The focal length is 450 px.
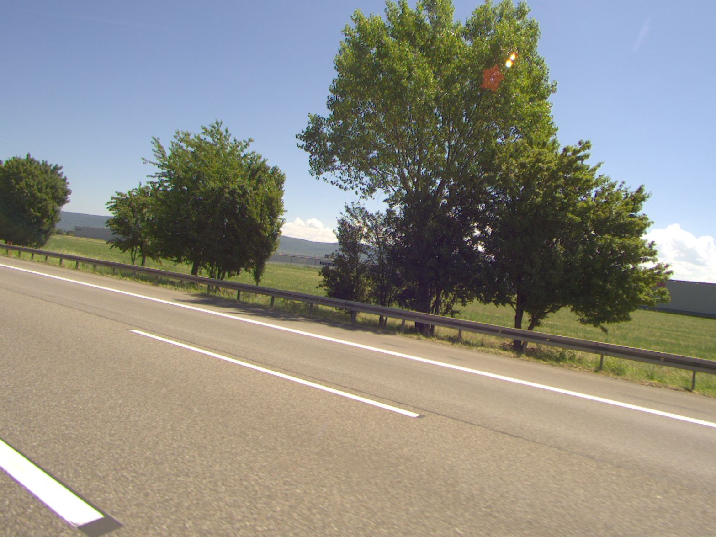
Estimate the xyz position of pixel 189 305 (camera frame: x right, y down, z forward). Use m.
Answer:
(-5.49, 1.17, 15.19)

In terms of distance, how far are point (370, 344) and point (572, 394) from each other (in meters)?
4.72

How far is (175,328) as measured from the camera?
981 centimetres

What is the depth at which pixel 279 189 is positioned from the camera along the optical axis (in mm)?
29945

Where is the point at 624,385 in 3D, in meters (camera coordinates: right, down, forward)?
(5.87, 2.48, 9.47)

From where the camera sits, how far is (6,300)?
430 inches

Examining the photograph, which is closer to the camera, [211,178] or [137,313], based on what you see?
[137,313]

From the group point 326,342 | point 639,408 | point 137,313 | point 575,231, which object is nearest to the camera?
point 639,408

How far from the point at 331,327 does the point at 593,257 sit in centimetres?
999

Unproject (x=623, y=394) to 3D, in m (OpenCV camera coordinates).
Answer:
(5.14, 2.34, 8.33)

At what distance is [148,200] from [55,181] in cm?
1833

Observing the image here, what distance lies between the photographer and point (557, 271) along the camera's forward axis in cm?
1587

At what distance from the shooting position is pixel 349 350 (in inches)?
388

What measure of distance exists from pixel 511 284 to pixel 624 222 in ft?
16.5

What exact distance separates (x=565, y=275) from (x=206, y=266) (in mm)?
24538

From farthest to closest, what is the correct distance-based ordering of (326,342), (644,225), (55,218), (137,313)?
(55,218) > (644,225) > (137,313) > (326,342)

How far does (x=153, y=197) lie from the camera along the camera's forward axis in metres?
30.6

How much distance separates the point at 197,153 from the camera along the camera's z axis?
2866 centimetres

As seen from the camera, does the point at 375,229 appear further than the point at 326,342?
Yes

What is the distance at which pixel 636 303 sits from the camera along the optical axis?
49.1 ft

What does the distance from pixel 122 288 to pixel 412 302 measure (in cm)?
1145

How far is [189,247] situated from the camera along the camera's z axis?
28.8 meters

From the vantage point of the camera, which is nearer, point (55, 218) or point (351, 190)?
point (351, 190)
